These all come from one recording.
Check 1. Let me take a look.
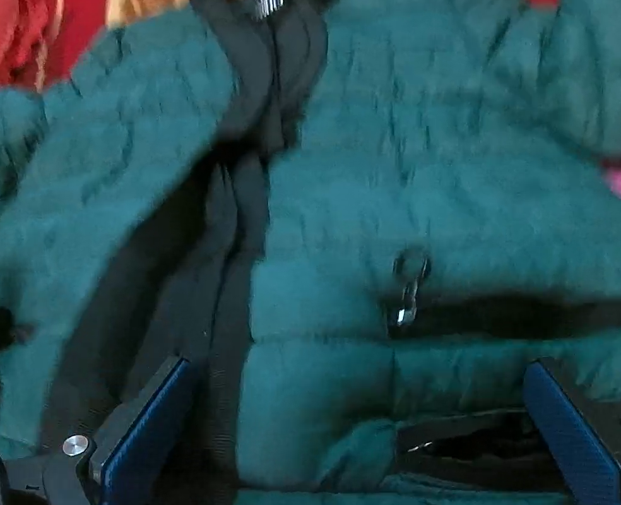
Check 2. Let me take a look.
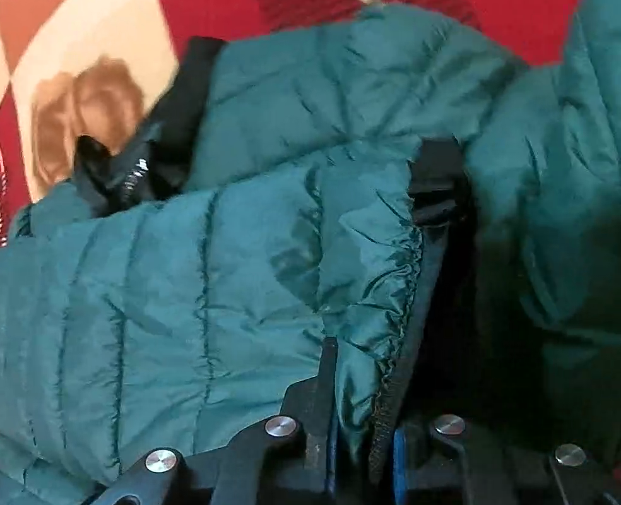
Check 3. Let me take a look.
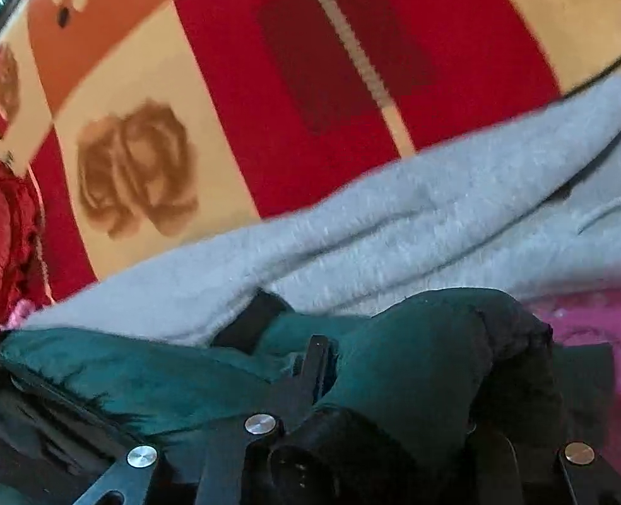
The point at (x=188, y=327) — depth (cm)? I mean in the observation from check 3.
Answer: Depth: 31.2 cm.
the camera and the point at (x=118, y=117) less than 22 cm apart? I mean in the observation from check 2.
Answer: nope
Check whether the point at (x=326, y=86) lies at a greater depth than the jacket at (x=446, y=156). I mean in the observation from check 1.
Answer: yep
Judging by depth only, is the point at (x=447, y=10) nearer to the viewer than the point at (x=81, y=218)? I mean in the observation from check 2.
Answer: yep
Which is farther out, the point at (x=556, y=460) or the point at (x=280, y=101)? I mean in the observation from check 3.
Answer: The more distant is the point at (x=280, y=101).
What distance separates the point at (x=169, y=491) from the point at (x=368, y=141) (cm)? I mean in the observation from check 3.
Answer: They're about 28.7 cm apart.
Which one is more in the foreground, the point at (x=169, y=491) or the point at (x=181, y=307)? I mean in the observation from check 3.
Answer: Should be the point at (x=169, y=491).
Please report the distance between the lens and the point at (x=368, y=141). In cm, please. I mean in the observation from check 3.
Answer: Close to 30.5 cm.
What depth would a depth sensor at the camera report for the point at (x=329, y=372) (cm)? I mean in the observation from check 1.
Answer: It's about 11.2 cm away.
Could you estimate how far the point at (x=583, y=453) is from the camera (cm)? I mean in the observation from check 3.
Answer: The point at (x=583, y=453) sits about 6.0 cm away.
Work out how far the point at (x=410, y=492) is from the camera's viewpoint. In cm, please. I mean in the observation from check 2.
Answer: That's 6.4 cm.
